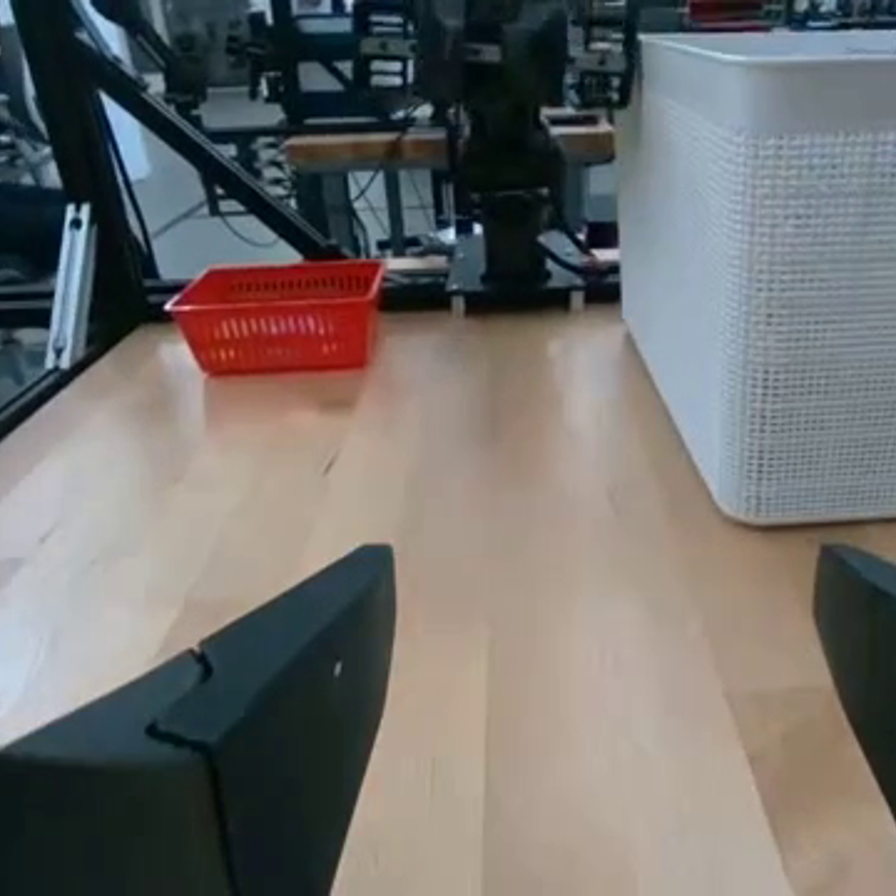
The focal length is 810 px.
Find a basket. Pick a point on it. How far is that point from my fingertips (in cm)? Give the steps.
Where the fingertips would meet: pixel (617, 582), depth ≈ 10.9 cm
Basket: pixel (277, 314), depth ≈ 59.1 cm
Ahead = object depth − fingertip depth = 59.1 − 10.9 = 48.2 cm
Right of the fingertips ≈ -20.2 cm
Down from the fingertips ≈ -11.4 cm
Straight-line distance = √(ahead² + right² + down²) = √(48.2² + (-20.2)² + (-11.4)²) = 53.5 cm
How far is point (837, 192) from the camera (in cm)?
31.4
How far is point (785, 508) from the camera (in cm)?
39.8
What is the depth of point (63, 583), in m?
0.39
